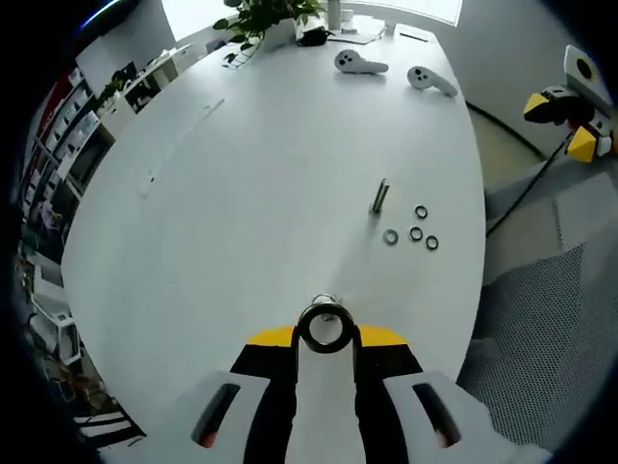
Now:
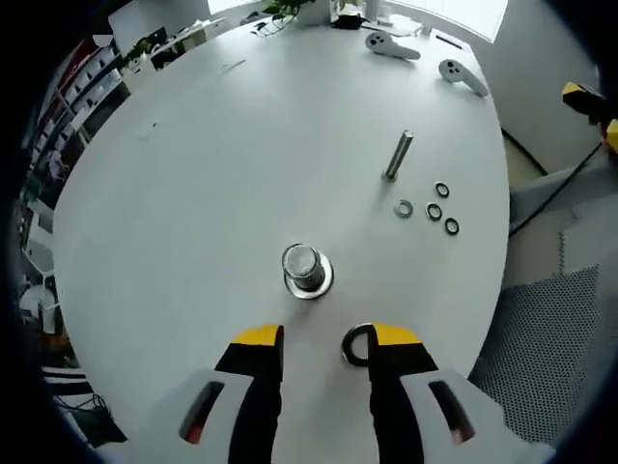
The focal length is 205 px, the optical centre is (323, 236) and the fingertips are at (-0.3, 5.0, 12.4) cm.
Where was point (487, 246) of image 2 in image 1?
[464, 254]
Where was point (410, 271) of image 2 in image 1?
[400, 288]
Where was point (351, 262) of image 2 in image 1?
[353, 290]
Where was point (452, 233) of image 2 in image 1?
[432, 248]
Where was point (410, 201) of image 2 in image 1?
[395, 229]
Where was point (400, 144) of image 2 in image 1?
[380, 189]
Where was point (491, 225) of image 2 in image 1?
[467, 234]
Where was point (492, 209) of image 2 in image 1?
[468, 217]
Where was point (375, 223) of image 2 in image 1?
[367, 254]
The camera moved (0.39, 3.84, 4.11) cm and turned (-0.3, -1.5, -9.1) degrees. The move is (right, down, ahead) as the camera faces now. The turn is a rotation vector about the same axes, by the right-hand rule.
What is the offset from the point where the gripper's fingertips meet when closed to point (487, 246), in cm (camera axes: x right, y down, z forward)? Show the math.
Match in image 1: (464, 254)
Lens distortion: too large to triangulate
Estimated depth ≈ 17.0 cm
Right of the camera ≈ 17.8 cm
Down from the camera ≈ 1.2 cm
Offset = (right, down, depth) - fingertips = (17.8, 1.2, 17.0) - (-0.3, 5.0, 12.4) = (18.1, -3.8, 4.6) cm
Between the fingers? no
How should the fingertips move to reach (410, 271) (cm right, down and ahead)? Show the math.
Match in image 1: (400, 288)
Lens distortion: too large to triangulate
Estimated depth ≈ 16.3 cm
Right of the camera ≈ 7.5 cm
Down from the camera ≈ 3.0 cm
Offset = (right, down, depth) - fingertips = (7.5, 3.0, 16.3) - (-0.3, 5.0, 12.4) = (7.8, -2.0, 3.9) cm
Between the fingers? no
